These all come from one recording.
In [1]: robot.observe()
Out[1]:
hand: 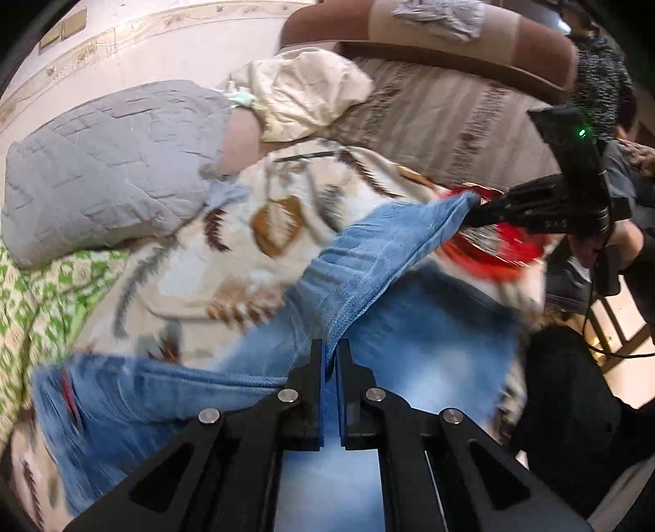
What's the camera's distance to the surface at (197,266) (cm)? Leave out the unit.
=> 34.4
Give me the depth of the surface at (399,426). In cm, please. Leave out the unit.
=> 6.0
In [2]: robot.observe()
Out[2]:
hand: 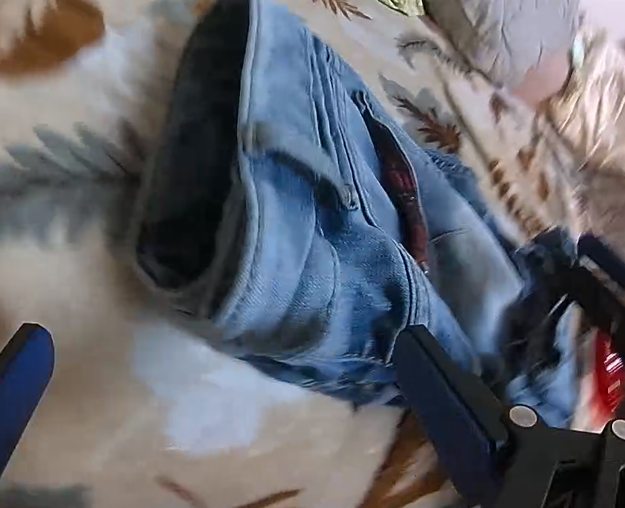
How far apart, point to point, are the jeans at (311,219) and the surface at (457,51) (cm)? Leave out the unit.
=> 58.4
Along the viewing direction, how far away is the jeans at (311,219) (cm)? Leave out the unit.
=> 13.3
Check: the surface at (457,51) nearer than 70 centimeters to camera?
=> Yes.
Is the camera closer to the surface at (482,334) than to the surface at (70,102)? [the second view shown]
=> No.
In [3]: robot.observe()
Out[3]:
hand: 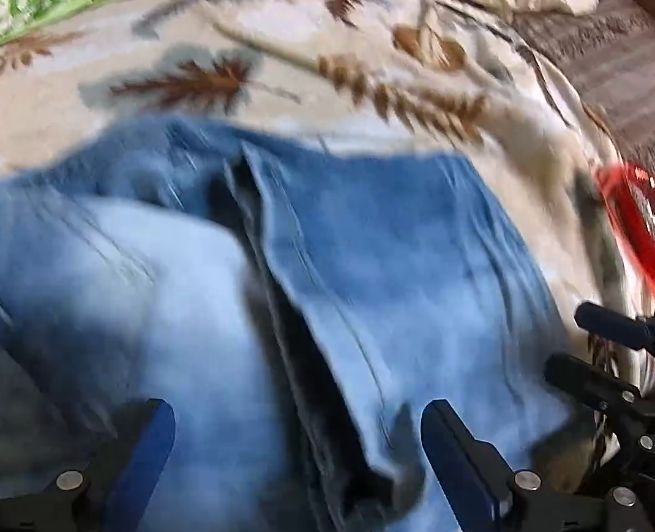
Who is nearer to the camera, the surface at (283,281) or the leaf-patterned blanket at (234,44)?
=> surface at (283,281)
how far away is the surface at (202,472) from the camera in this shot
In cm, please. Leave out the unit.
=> 9.9
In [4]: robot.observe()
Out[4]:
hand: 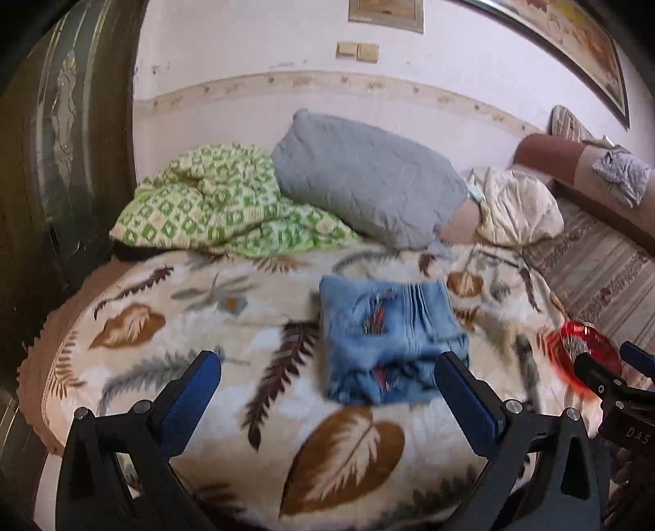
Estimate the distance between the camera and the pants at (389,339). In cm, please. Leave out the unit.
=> 27.6
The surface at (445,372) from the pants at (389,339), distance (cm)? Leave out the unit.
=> 17.9
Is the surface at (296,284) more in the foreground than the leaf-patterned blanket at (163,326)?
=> No.
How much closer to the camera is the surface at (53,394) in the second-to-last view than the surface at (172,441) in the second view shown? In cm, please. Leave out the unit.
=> 6.1
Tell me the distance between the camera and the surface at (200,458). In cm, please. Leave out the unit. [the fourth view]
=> 19.4
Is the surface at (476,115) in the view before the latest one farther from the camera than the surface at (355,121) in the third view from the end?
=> Yes.
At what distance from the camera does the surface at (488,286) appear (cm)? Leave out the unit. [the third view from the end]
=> 29.2
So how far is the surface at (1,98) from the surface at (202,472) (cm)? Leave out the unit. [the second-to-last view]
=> 29.6
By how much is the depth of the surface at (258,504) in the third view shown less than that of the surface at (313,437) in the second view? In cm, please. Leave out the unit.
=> 9.5
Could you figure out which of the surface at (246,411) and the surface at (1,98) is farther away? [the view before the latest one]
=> surface at (1,98)
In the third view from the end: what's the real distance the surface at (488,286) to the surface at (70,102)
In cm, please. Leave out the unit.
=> 29.2
